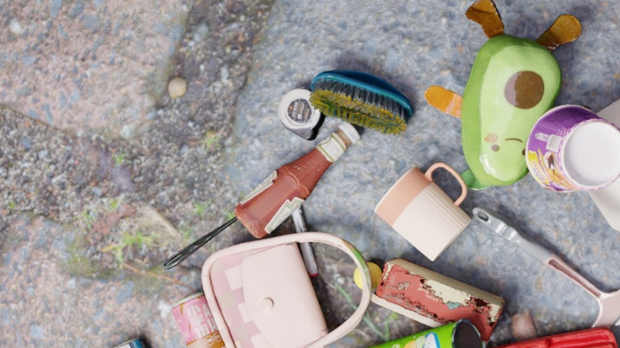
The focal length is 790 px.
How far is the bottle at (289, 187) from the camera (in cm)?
111.0
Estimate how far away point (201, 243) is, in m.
1.174
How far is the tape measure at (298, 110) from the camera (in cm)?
112.7
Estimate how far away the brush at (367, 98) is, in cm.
108.8
